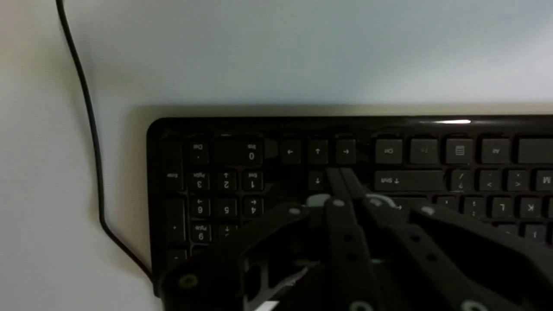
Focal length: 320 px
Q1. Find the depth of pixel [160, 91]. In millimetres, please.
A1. 233

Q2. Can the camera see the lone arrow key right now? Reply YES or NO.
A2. YES

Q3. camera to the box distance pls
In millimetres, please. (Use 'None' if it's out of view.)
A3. None

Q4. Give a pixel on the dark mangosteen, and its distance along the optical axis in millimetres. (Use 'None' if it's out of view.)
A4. None

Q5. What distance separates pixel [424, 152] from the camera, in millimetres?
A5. 217

